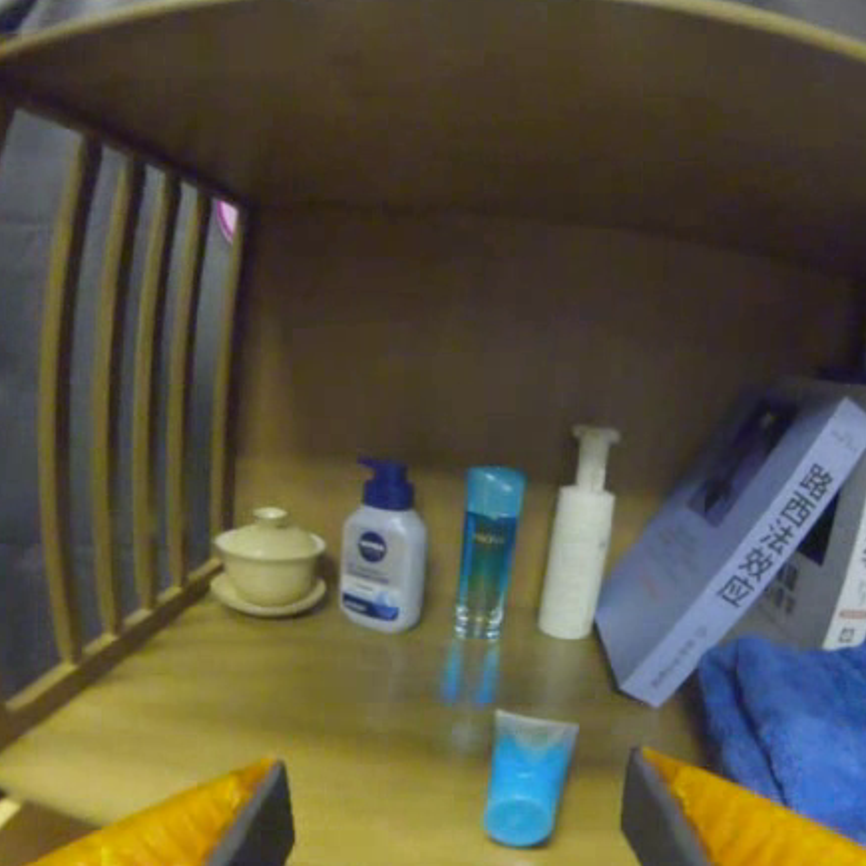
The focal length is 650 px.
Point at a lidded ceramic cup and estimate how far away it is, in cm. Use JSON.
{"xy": [271, 560], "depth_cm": 45.0}
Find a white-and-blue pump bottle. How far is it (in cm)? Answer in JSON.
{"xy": [383, 550], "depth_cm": 45.6}
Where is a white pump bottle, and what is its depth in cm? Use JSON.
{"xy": [576, 534], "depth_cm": 47.7}
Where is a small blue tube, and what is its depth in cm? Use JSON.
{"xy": [528, 781], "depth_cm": 25.5}
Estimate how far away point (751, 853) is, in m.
0.095
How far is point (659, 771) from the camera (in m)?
0.136
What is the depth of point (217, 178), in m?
0.381
